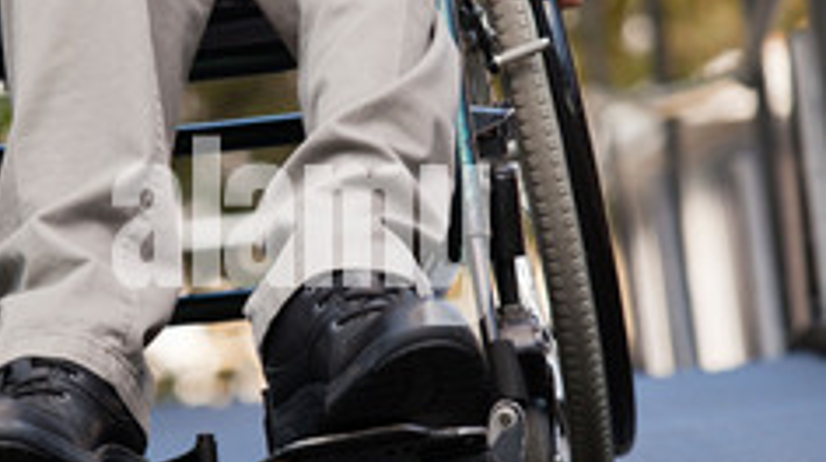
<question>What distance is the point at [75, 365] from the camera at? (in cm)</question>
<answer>268.4 cm, roughly.</answer>
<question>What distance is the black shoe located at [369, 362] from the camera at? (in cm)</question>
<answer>258.2 cm, roughly.</answer>
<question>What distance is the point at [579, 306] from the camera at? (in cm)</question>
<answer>294.8 cm, roughly.</answer>
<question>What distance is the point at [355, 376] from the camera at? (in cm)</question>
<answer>258.7 cm, roughly.</answer>
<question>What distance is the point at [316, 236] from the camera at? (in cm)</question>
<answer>271.3 cm, roughly.</answer>
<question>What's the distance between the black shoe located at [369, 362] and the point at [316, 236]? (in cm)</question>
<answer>Estimated: 16.5 cm.</answer>
